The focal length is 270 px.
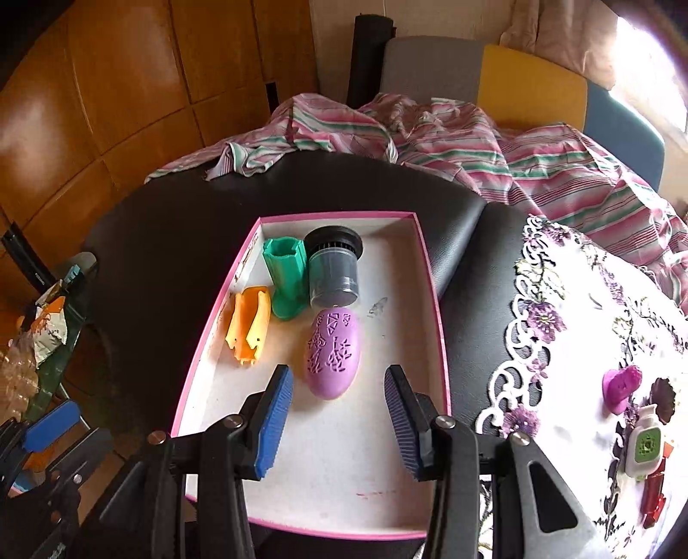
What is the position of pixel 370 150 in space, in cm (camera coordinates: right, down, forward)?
(7.3, -33.3, 51.6)

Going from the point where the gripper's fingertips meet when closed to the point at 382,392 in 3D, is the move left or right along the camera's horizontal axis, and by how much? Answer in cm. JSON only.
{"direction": "right", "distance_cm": 3.3}

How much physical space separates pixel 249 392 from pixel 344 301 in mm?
110

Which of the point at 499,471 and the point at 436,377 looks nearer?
the point at 499,471

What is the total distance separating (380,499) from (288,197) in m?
0.410

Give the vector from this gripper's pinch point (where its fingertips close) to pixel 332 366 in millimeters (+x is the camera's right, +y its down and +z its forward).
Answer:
(-5, 9, 49)

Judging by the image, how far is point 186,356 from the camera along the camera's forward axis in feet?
0.757

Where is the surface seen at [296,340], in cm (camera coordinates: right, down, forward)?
(-3.6, 3.5, 22.6)

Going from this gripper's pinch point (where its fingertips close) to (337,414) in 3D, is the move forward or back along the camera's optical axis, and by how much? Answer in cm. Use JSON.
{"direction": "forward", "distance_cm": 5.4}

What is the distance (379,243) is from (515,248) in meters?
0.185

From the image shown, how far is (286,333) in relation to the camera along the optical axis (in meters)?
0.232

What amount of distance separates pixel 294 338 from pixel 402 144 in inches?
22.90

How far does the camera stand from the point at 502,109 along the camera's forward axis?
0.557m

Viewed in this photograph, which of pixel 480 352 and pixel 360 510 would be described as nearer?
pixel 360 510

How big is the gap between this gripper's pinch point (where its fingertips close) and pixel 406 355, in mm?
95

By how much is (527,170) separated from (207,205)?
700 mm

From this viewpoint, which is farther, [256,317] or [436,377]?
[256,317]

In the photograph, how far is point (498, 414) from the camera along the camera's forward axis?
6.60 inches

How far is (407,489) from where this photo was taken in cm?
14.2

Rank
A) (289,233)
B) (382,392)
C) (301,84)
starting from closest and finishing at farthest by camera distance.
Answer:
(382,392) → (289,233) → (301,84)

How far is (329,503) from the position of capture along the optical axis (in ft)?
0.464

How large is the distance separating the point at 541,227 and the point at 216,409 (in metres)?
0.480

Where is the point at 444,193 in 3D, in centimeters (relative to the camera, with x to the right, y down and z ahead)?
(17.1, -17.2, 37.7)

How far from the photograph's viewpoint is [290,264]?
8.59 inches

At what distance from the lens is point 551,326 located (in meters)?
0.210

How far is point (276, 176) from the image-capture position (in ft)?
1.486

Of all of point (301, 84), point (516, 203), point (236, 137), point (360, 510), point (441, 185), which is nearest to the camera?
point (360, 510)
